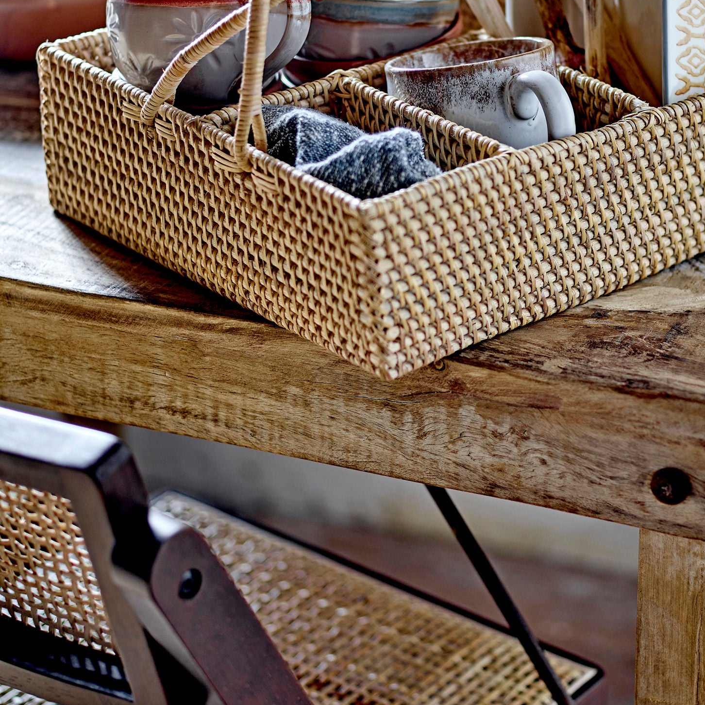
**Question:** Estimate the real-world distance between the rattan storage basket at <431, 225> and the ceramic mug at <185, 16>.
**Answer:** 21.0 cm

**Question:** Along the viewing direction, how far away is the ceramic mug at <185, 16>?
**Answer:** 112.0 cm

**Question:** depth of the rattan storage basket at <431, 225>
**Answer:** 102.4 cm

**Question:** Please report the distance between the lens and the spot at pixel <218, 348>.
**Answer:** 110.2 cm

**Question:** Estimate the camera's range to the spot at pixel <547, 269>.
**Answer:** 108.0 cm

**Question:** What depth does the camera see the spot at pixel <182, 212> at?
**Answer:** 112.5 cm

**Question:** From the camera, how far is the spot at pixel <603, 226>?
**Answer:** 109.6 cm

